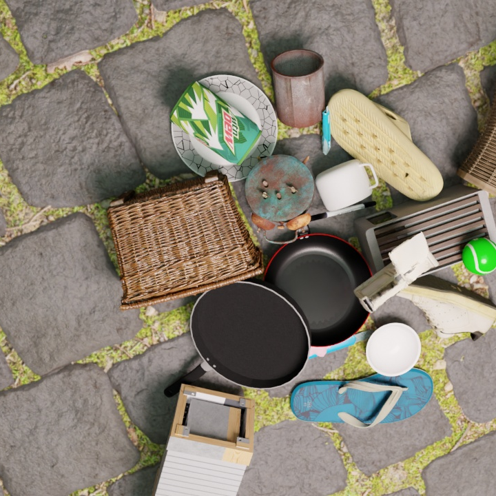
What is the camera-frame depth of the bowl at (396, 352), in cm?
125.8
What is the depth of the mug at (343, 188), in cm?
114.8
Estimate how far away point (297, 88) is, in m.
1.057
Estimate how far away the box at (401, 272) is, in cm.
103.9
